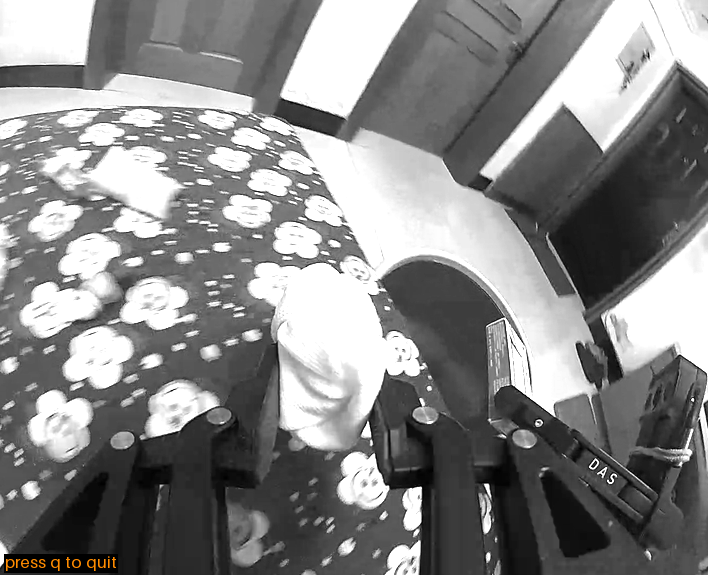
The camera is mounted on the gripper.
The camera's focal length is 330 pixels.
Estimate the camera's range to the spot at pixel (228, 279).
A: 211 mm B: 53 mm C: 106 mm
A
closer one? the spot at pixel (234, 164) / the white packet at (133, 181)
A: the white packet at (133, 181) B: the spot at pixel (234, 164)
A
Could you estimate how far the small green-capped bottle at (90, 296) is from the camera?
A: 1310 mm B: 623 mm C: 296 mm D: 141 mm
D
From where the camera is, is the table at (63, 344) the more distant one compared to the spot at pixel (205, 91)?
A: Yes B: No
B
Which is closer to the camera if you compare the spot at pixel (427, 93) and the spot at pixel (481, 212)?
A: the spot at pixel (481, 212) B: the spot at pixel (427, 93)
B
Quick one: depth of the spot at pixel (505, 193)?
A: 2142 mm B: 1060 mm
A
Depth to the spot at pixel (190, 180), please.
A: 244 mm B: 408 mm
A
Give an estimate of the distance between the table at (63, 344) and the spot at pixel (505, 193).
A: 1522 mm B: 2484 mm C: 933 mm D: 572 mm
B
